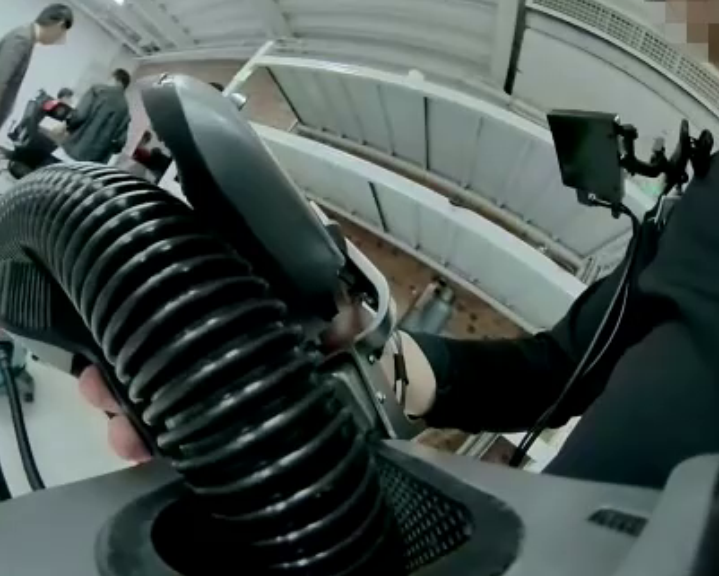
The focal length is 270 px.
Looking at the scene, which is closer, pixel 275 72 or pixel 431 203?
pixel 431 203

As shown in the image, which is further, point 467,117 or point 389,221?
point 389,221

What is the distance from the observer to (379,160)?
1.692 meters

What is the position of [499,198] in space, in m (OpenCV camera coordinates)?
(0.736, -0.468, 1.358)

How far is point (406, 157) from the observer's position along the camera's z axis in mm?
1559

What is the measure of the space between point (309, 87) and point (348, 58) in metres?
0.958

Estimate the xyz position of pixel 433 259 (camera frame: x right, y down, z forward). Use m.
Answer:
(0.400, -0.157, 1.484)

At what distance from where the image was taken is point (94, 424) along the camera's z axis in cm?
75.6

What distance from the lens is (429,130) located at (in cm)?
121.3

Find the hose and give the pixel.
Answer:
[217,374]

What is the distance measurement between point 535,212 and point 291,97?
157.9cm

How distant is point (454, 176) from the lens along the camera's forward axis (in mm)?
1446

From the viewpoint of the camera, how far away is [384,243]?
5.269 ft

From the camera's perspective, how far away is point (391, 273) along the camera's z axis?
1560 millimetres

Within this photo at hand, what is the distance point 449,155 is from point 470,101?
37.1 cm

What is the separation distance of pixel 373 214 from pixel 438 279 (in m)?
0.494

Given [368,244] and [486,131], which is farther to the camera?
[368,244]

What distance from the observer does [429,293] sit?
0.959 metres
